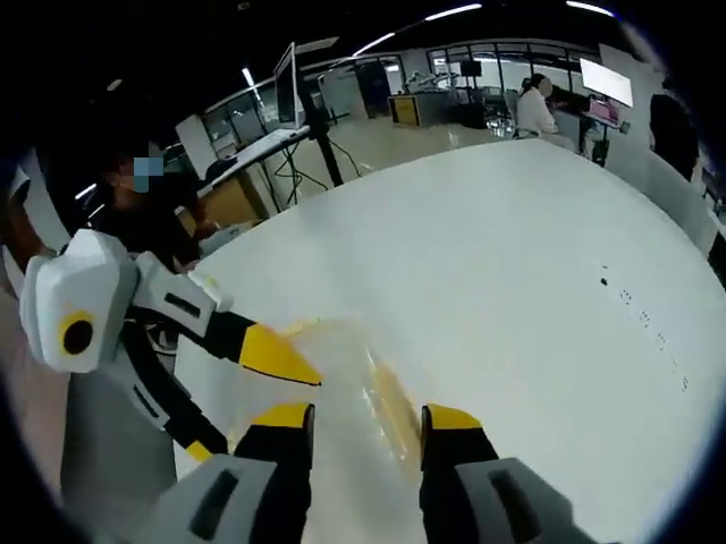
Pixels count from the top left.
Looking through the camera, the desk @ 511,260 is about two hundred fifty millimetres away.
Looking at the yellow latch @ 395,410 and the container @ 340,374, what sits nearer the lens is the yellow latch.
The nearer to the camera, of the surface at 425,132 and the surface at 376,363, is the surface at 376,363.
The distance between the lens and the surface at 176,286 is one hundred one millimetres.
When the surface at 475,235 and the surface at 423,393 are compared by distance to the camera, the closer is the surface at 423,393.
From the yellow latch @ 395,410 to the surface at 376,363 it is forty-nine millimetres.
Seen from the camera, the surface at 286,227 lies at a depth of four hundred thirty millimetres.
